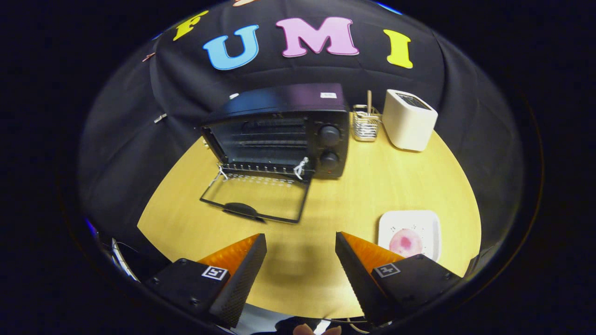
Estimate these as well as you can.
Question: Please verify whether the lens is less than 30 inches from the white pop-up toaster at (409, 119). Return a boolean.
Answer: True

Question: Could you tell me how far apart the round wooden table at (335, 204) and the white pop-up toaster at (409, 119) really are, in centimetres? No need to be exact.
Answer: 32 centimetres.

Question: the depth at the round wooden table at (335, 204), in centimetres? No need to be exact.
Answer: 32 centimetres.

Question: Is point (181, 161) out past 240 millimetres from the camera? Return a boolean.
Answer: True

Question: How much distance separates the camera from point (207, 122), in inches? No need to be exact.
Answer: 11 inches.

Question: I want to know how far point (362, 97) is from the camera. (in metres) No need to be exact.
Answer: 0.66 metres.

